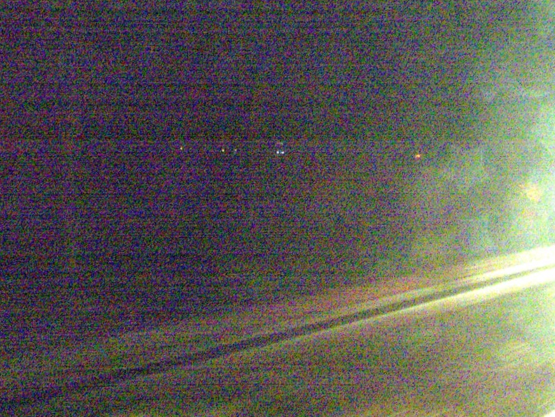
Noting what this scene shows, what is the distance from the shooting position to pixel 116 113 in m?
66.9

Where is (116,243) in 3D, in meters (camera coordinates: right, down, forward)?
(-1.94, 0.39, 7.59)

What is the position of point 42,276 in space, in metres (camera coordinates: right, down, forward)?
(-9.92, 2.72, 26.71)

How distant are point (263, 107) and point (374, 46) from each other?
24.5 metres

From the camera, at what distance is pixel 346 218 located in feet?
33.7

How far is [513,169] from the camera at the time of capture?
15.7 m

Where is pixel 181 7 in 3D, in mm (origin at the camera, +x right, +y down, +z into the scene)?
(-1243, -2494, 7986)

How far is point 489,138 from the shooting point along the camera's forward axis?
13320mm

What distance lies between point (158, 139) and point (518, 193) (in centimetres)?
1038

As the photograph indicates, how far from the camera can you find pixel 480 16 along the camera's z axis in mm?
24086

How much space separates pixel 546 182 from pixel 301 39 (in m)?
19.5

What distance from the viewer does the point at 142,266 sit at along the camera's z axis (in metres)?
19.7

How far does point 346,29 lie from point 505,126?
21125 mm

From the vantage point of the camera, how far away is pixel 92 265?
22.7 m

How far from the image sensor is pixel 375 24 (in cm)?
3127

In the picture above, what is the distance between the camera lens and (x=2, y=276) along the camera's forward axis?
2594cm

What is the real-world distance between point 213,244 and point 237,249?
1.15 meters

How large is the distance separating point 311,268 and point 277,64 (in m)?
19.8
